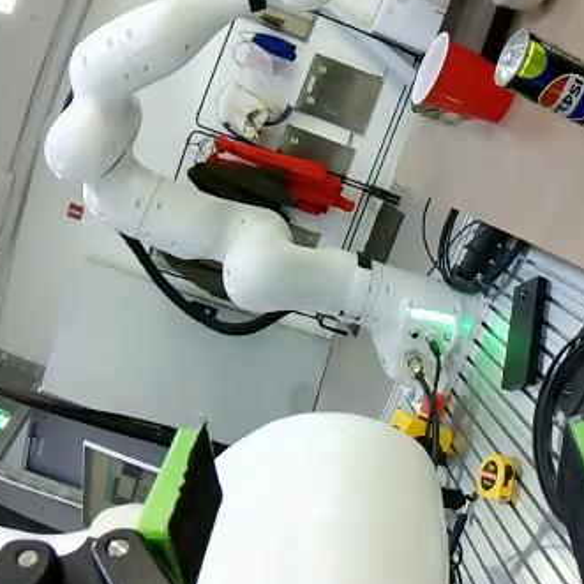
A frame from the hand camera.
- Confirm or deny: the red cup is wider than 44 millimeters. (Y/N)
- Y.
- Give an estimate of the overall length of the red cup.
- About 127 millimeters.
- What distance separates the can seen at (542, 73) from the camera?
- About 477 millimeters.
